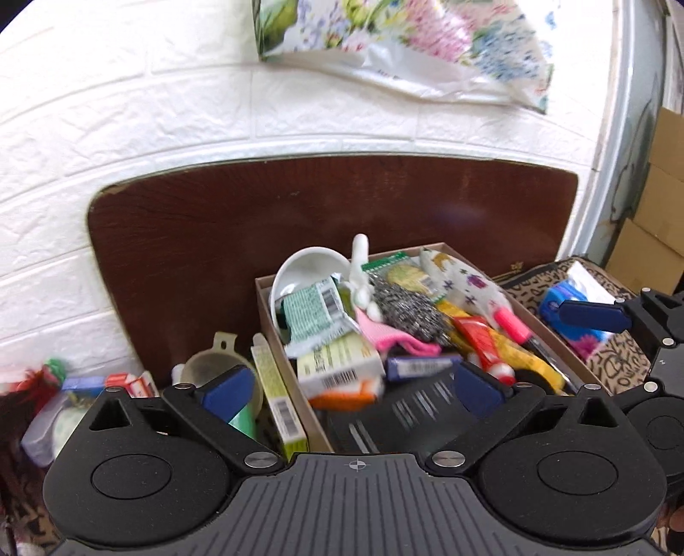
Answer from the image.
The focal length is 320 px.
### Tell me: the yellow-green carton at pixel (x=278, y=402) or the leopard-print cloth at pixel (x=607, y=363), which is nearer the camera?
The yellow-green carton.

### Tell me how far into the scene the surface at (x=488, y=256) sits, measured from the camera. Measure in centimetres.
50.7 cm.

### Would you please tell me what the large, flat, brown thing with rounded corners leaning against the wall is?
It is a dark brown board with a smooth, slightly glossy surface.

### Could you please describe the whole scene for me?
An open cardboard box crammed with small household items sits in front of a dark brown board that leans against a white wall. More small items lie to the left and right, and some brown cardboard is stacked at the far right. The black and grey gripper with dark blue pads fills the bottom of the view.

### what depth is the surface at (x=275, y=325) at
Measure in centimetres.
26.8 cm.

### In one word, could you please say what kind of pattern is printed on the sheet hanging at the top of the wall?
Floral

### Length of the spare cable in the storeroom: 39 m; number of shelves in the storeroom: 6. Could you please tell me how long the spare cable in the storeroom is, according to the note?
It is 39 m long.

